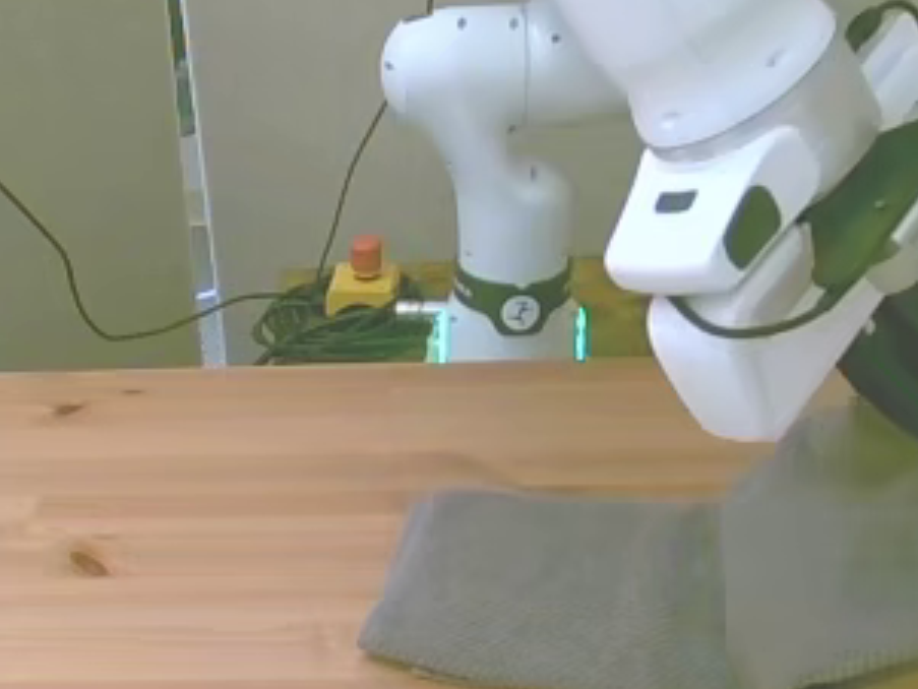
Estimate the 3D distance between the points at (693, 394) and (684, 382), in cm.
0.7
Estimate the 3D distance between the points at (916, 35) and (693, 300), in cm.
16.6
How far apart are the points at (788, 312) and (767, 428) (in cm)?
5.0
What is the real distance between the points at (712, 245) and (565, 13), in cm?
10.9
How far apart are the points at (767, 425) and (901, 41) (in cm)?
18.2
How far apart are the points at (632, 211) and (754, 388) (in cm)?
9.1
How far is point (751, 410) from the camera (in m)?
0.506
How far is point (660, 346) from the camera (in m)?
0.517
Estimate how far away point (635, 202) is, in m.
0.518
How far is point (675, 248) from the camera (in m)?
0.483
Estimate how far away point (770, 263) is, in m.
0.489
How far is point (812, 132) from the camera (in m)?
0.473
